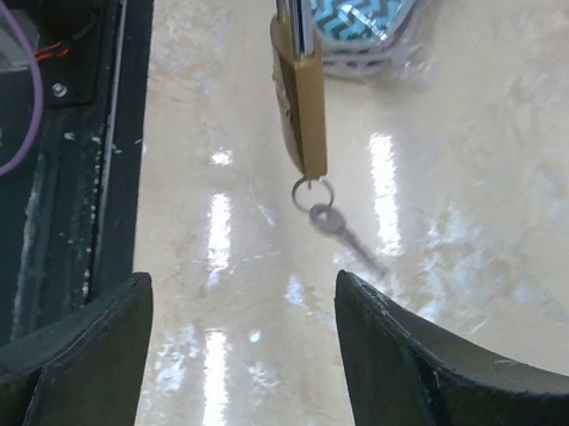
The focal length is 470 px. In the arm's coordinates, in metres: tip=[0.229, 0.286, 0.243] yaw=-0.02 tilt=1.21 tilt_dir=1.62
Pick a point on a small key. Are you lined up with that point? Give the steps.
Small key: at (326, 218)
Where the gripper would land, going straight down: (297, 343)
Error right in the picture: about 0.027 m
Error up in the picture: about 0.101 m
Picture right, in the arm's axes = (cos(yaw), sin(yaw)) = (cos(-0.02), sin(-0.02)) = (1.000, -0.020)
Picture up, in the arm's axes = (-sin(yaw), cos(yaw)) = (0.020, 1.000)
Move = error right * picture right + error up * picture up = 0.027 * (1.000, -0.020) + 0.101 * (0.020, 1.000) = (0.029, 0.100) m
Goal = tip + move = (0.229, 0.286) + (0.029, 0.100) = (0.258, 0.386) m
Distance to move = sqrt(0.029^2 + 0.100^2) = 0.104 m
Lined up (within 0.02 m)? 0.104 >= 0.02, so no
